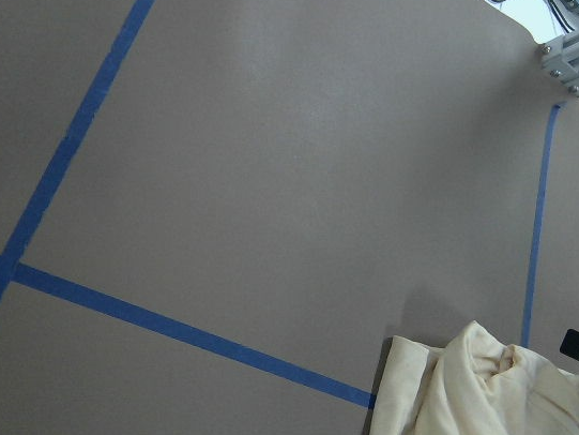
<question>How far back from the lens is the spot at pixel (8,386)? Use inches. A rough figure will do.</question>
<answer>10 inches.</answer>
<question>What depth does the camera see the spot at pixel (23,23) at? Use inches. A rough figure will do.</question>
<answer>11 inches, roughly.</answer>
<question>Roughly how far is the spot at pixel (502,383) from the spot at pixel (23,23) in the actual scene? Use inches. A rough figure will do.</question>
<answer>I get 17 inches.</answer>
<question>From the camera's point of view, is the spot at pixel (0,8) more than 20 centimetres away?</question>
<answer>Yep.</answer>
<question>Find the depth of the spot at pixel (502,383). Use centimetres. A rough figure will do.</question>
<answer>Its depth is about 40 centimetres.</answer>
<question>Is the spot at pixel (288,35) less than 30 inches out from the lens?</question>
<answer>Yep.</answer>
